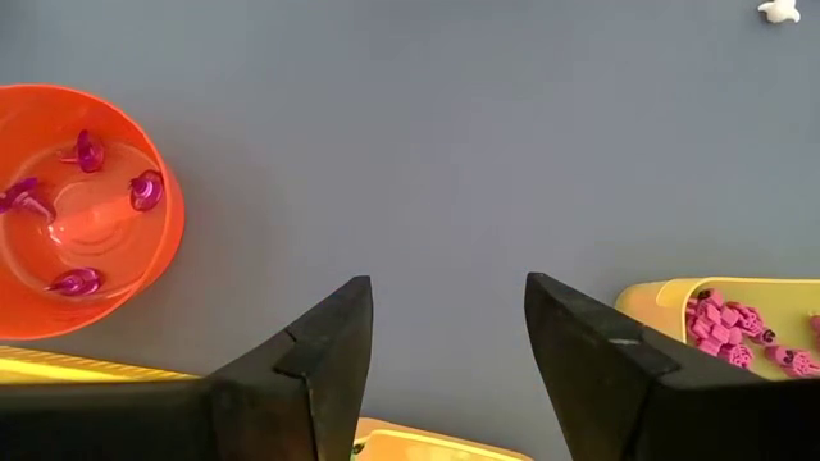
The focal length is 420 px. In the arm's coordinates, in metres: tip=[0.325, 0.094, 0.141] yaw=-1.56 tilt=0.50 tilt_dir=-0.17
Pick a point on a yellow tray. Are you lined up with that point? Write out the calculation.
Yellow tray: at (647, 297)
Going straight down, the gripper lands at: (403, 291)
Offset right in the image ≈ 0.138 m
Offset up in the image ≈ -0.002 m
Image right, in the arm's axes = (cos(yaw), sin(yaw)) = (cos(-1.56), sin(-1.56)) = (0.011, -1.000)
Image up, in the arm's axes = (-sin(yaw), cos(yaw)) = (1.000, 0.011)
Move = offset right × image right + offset up × image up = 0.138 × (0.011, -1.000) + (-0.002) × (1.000, 0.011) = (0.000, -0.138) m
Goal = tip + move = (0.325, 0.094) + (0.000, -0.138) = (0.325, -0.044) m
Distance to move = √(0.000² + (-0.138)²) = 0.138 m
Lined up (within 0.02 m)? 0.138 ≥ 0.02, so no
